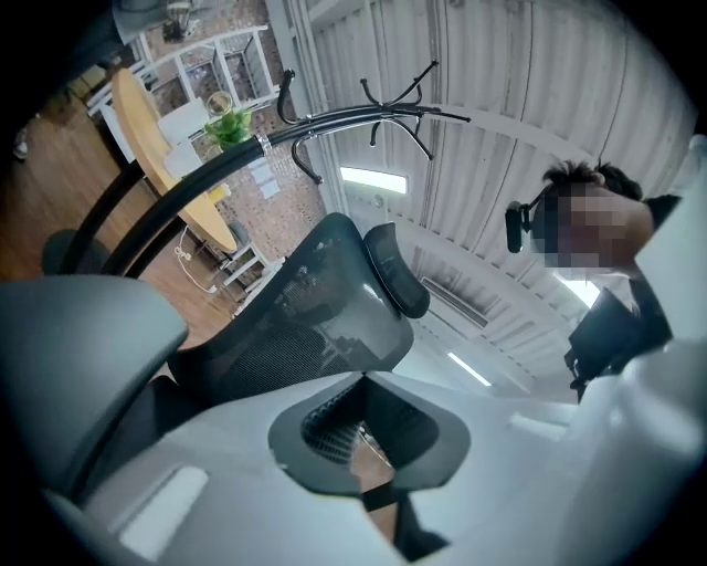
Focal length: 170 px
**Question:** What depth would a depth sensor at the camera report for the spot at pixel (x=241, y=374)? Round it.
**Answer:** I'd estimate 24 cm.

**Question:** Give me the range from the camera to the spot at pixel (x=435, y=226). Round it.
**Answer:** That's 223 cm.

**Question:** What distance separates the spot at pixel (x=438, y=203) from the camera? Round it.
**Answer:** Maybe 197 cm.

**Question:** How far back from the lens is the spot at pixel (x=376, y=279)? Round it.
**Answer:** Estimated at 47 cm.

**Question:** which is deeper the spot at pixel (x=309, y=145) or the spot at pixel (x=350, y=331)
**Answer:** Looks like the spot at pixel (x=309, y=145).

**Question:** How far are the spot at pixel (x=438, y=203) and the spot at pixel (x=435, y=226) from each other? Round it.
**Answer:** The distance is about 35 cm.

**Question:** Estimate depth: the spot at pixel (x=369, y=347). Round it.
**Answer:** Approximately 44 cm.

